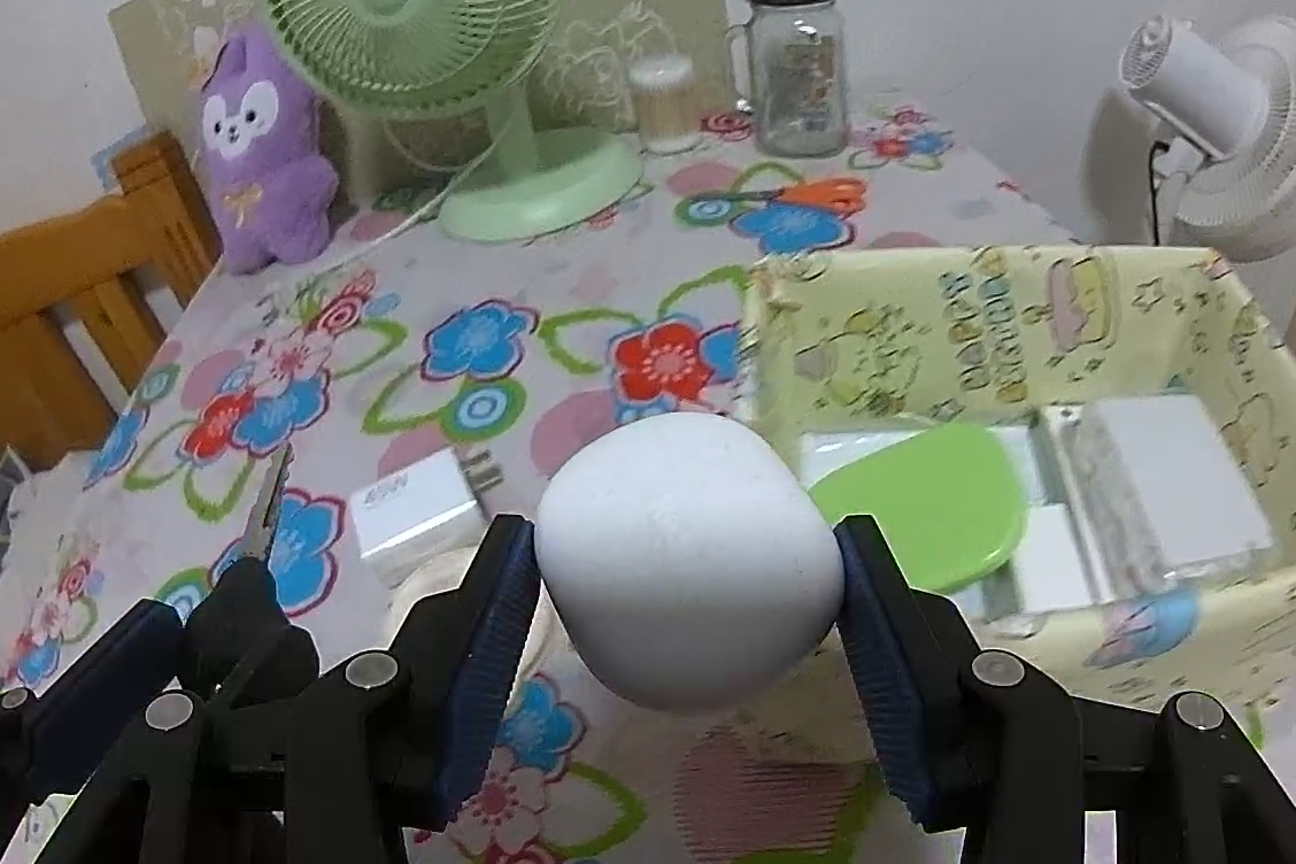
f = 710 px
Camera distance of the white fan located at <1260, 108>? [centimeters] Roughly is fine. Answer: 51cm
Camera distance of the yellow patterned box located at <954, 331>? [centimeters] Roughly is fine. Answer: 26cm
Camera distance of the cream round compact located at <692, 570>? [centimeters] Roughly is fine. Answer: 10cm
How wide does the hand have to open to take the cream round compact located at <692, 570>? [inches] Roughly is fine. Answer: 2in
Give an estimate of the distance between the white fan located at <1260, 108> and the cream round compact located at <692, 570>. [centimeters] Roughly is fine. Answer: 77cm
